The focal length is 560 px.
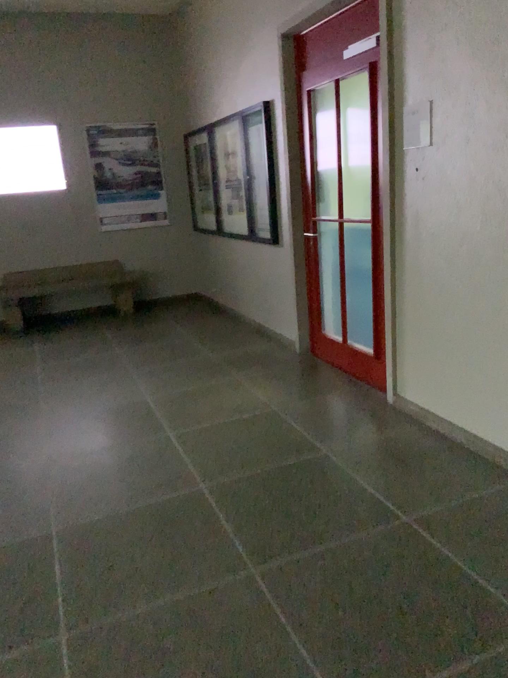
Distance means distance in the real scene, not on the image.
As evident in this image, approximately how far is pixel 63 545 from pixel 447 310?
2126mm

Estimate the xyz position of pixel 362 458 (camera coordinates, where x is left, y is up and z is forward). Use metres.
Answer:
(-0.56, -0.64, 2.86)

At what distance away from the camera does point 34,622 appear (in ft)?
6.34

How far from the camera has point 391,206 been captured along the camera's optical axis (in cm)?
317

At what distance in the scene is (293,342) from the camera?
464 cm

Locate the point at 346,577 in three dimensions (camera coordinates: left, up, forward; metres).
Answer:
(-0.34, -0.89, 2.03)

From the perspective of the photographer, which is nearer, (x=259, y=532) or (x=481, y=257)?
(x=259, y=532)

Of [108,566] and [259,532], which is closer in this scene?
[108,566]

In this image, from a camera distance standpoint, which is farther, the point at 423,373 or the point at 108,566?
the point at 423,373

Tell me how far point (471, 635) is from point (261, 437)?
1640 millimetres

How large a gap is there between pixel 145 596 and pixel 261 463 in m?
1.02

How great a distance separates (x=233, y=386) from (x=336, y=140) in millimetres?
1824

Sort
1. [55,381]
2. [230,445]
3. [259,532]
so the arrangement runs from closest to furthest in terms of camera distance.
[259,532] → [230,445] → [55,381]

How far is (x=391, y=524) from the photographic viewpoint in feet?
7.58

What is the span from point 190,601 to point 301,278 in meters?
2.87

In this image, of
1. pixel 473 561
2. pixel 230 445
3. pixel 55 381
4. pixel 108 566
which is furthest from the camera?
pixel 55 381

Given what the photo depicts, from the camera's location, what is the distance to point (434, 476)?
2631mm

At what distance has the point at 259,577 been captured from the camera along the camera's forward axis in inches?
81.3

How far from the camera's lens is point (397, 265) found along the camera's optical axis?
3.24 m

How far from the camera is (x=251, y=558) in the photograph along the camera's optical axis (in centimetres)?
218

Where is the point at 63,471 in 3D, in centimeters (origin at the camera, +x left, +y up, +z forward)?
(101, -74, 299)

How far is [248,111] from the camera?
4.77 m

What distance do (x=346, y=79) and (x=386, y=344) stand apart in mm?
1657
